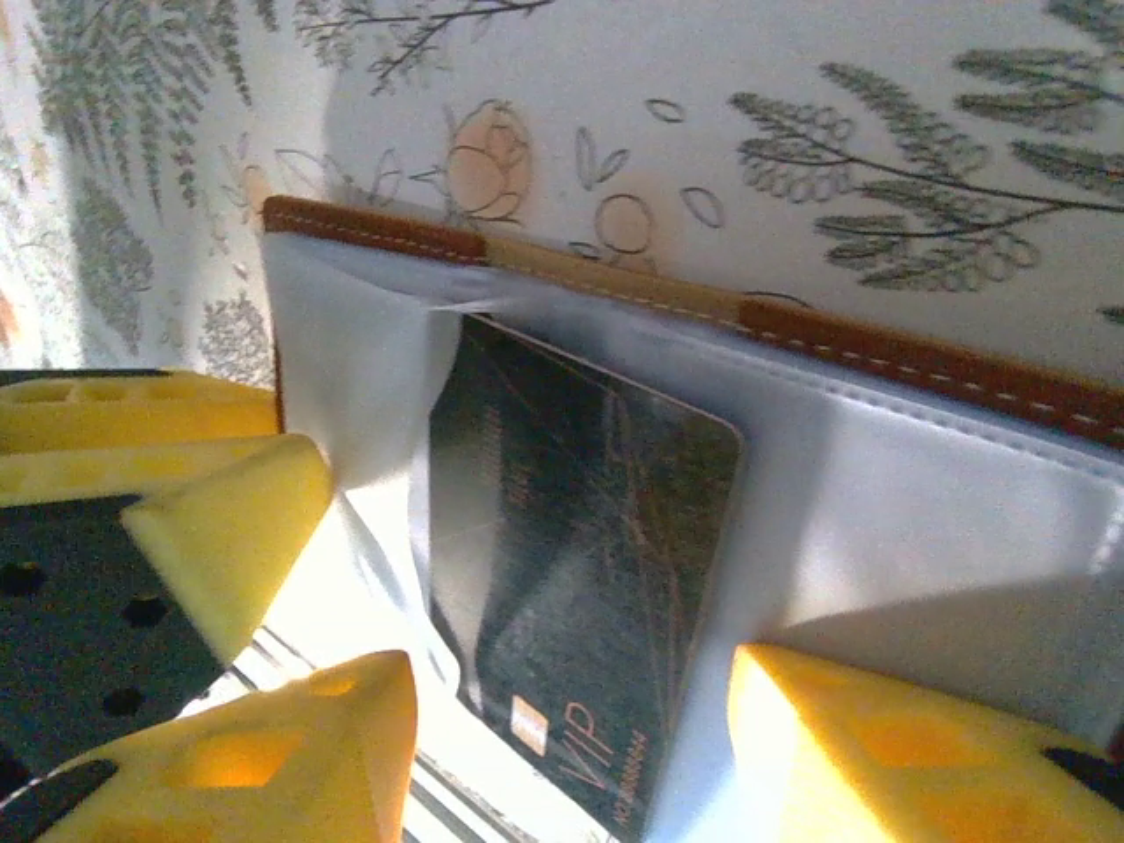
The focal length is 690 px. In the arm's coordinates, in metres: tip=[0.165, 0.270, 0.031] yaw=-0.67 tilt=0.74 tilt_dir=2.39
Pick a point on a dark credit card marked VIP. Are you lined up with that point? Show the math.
Dark credit card marked VIP: at (589, 580)
Going straight down, the gripper lands at: (633, 634)
Offset right in the picture ≈ -0.009 m
Offset up in the picture ≈ 0.006 m
Picture right, in the arm's axes = (cos(yaw), sin(yaw)) = (cos(-0.67), sin(-0.67)) = (0.784, -0.621)
Picture up, in the arm's axes = (-sin(yaw), cos(yaw)) = (0.621, 0.784)
Move = offset right · picture right + offset up · picture up = -0.009 · (0.784, -0.621) + 0.006 · (0.621, 0.784) = (-0.003, 0.010) m
New position = tip + move = (0.165, 0.270) + (-0.003, 0.010) = (0.162, 0.280) m
Length of the move = √((-0.003)² + 0.010²) = 0.010 m
Lined up (within 0.02 m)? 0.010 < 0.02, so yes
